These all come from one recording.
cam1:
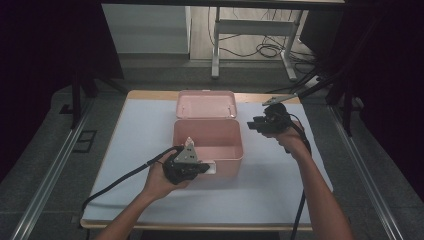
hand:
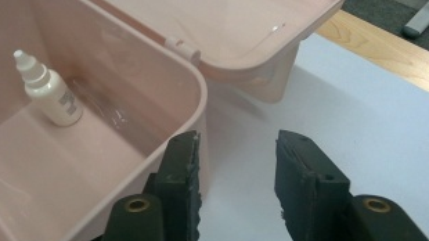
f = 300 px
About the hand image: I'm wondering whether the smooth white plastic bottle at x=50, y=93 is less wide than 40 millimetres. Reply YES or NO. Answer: YES
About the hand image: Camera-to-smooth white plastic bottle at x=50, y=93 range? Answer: 254 millimetres
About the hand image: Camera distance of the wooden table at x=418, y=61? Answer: 343 millimetres
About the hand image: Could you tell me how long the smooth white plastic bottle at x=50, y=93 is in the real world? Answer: 81 millimetres
